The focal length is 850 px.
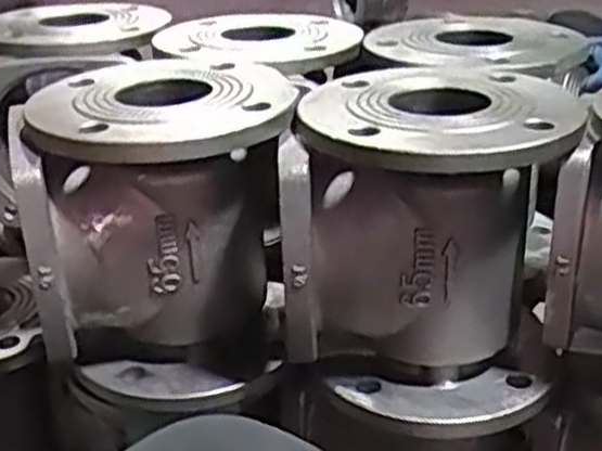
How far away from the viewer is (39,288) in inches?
21.75

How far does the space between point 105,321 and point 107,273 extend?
42 millimetres

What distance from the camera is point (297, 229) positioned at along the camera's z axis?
518 millimetres

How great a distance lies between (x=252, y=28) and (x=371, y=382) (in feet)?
1.187

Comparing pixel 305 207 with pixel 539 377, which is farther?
pixel 539 377

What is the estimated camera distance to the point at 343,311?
58.6cm

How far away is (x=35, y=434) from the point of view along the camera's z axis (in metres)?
0.710

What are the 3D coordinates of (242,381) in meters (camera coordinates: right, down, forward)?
(-0.042, 0.111, 0.603)

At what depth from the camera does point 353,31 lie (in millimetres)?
739

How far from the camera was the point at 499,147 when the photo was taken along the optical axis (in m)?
0.520

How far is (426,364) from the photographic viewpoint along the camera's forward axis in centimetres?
58.6

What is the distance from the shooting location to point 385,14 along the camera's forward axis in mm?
1904

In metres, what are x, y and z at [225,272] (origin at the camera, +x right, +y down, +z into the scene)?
(-0.054, 0.033, 0.600)

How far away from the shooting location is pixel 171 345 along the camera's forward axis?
61.3 cm

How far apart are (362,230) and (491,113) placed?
0.407 feet

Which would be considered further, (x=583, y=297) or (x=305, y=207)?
(x=583, y=297)

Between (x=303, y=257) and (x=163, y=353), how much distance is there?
0.497ft

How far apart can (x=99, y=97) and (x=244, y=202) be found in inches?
4.82

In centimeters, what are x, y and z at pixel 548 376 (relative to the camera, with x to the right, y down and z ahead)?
(18.0, 11.0, 61.6)

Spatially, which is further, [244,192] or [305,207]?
[244,192]

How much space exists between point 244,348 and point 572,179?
0.885 feet
